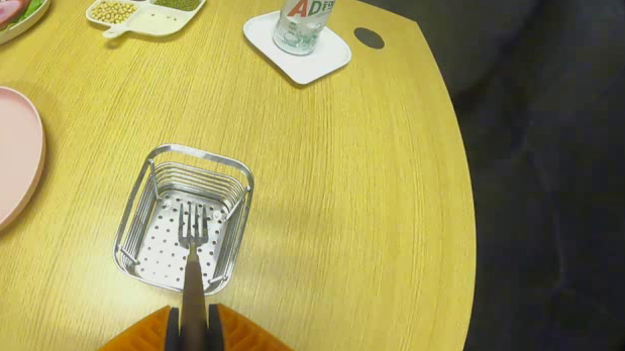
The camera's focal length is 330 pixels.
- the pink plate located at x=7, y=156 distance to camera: 24.0 cm
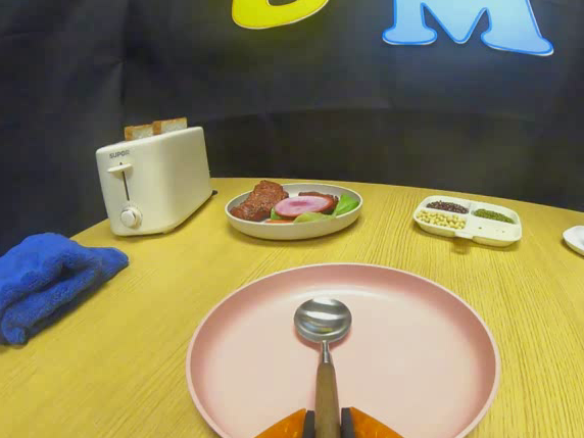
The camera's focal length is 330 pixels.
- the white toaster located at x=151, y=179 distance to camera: 47.9 cm
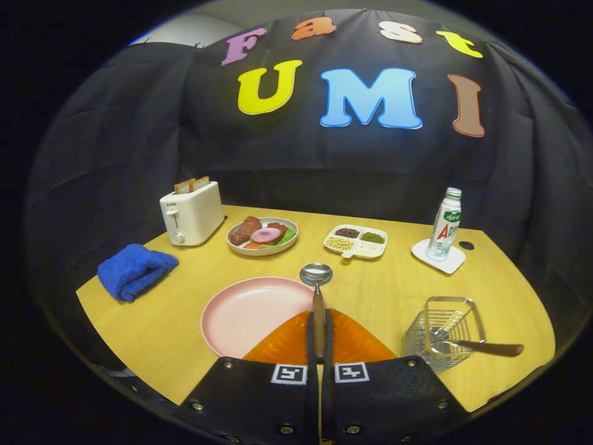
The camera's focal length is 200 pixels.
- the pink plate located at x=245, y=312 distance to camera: 31.9 cm
